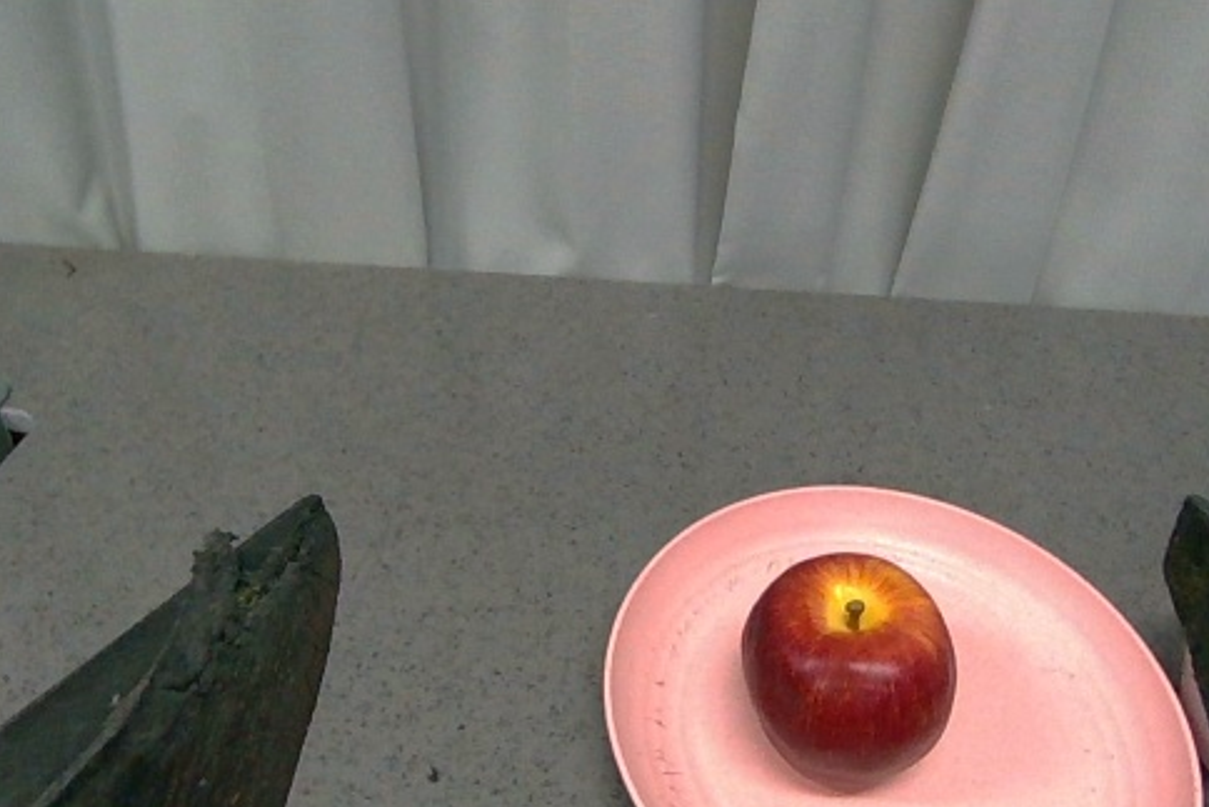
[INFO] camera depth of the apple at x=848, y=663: 34 cm
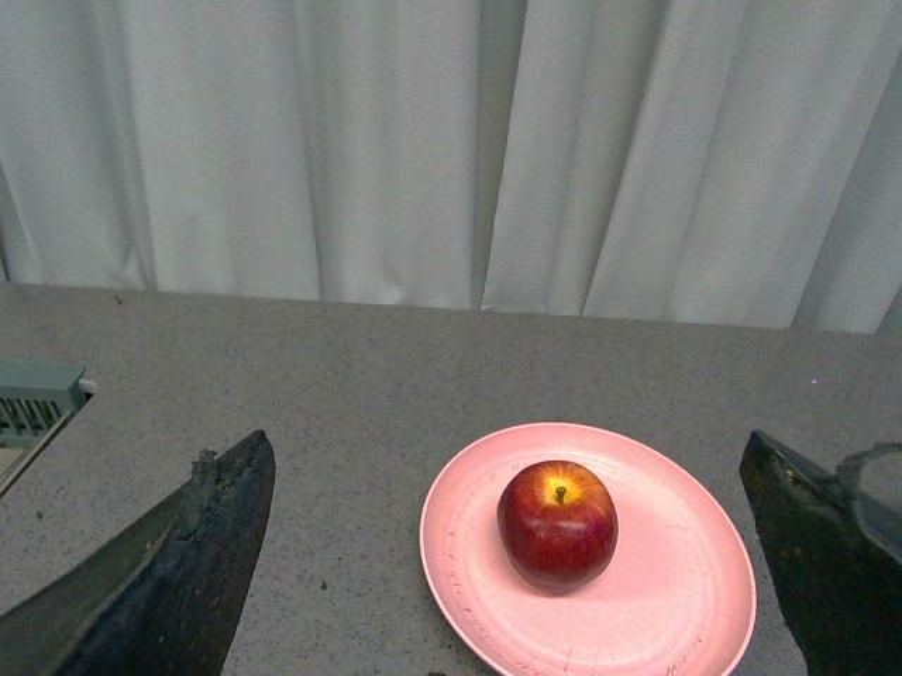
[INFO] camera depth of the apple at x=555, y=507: 35 cm
